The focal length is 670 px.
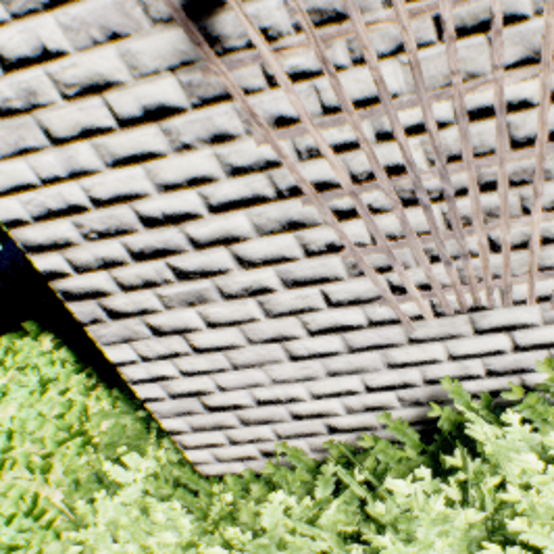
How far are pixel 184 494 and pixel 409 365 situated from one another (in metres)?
1.32

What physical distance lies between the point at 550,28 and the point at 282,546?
2.12 m

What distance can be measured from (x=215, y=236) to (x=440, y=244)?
0.79 m

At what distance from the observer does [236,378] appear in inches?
113

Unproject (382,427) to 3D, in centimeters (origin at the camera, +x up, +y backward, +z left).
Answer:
(-68, -286, -47)

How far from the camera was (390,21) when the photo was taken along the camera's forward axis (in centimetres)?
185

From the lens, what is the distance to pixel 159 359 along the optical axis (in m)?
2.92

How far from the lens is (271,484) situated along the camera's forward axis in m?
3.25

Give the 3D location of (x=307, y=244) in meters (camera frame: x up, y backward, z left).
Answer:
(0.10, -2.38, -0.12)

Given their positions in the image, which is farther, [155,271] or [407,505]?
[155,271]

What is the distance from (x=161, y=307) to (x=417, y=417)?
1140 millimetres

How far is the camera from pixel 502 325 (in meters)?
2.36

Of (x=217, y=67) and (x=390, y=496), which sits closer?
(x=217, y=67)

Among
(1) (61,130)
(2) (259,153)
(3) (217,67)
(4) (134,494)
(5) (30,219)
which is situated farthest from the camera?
(4) (134,494)

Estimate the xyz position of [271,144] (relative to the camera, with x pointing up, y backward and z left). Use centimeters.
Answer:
(39, -215, 0)

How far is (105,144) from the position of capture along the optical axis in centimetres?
235

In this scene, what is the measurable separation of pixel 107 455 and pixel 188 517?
846mm

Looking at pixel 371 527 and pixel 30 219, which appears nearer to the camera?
pixel 371 527

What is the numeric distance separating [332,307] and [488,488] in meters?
0.88

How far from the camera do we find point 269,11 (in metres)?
1.95

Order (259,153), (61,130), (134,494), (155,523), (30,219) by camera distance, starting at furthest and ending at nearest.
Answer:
(134,494) → (155,523) → (30,219) → (61,130) → (259,153)

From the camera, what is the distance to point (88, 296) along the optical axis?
9.16ft

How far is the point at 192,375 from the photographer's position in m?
2.94
